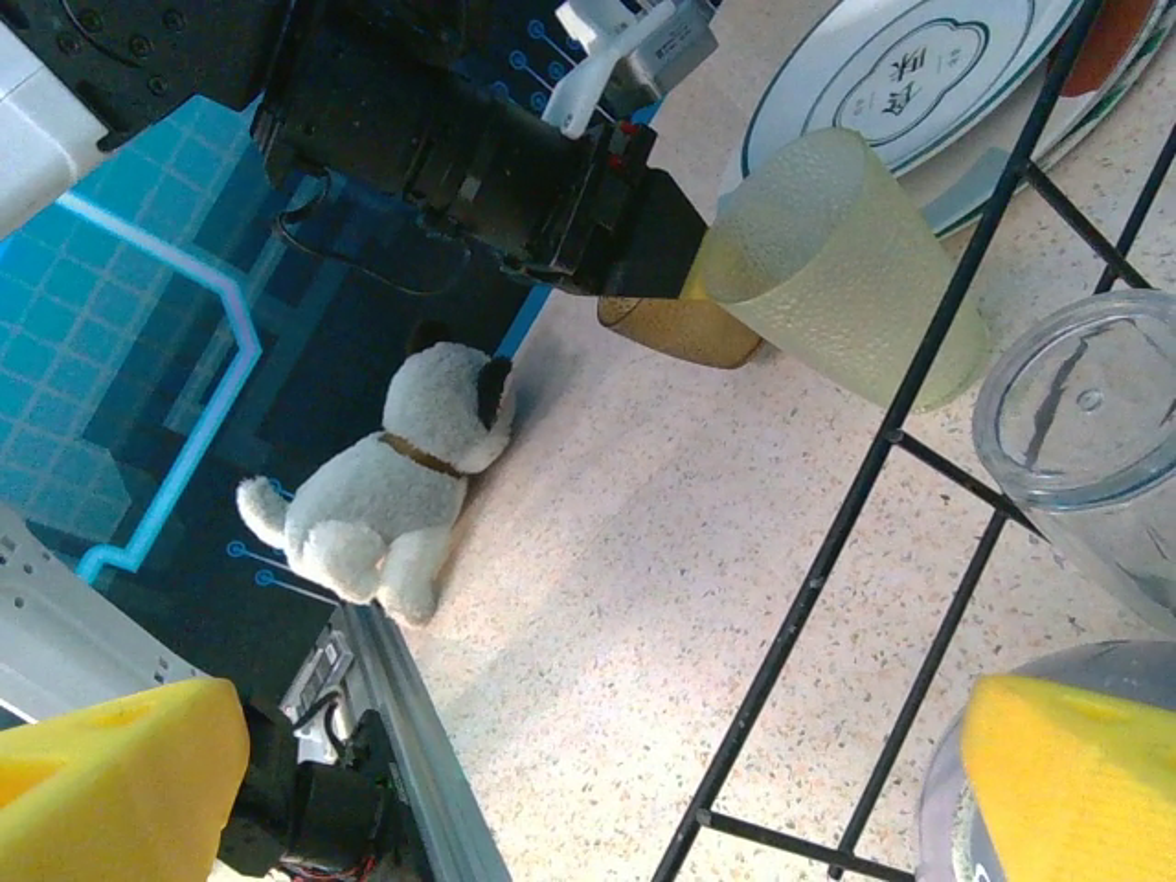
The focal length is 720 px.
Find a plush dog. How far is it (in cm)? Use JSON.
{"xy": [364, 528], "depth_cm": 58.3}
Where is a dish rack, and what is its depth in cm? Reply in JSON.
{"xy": [892, 440], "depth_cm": 18.7}
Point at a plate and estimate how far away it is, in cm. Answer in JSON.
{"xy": [904, 72], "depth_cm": 40.3}
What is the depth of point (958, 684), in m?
0.259
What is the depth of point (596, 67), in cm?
28.9
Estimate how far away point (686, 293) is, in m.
0.328
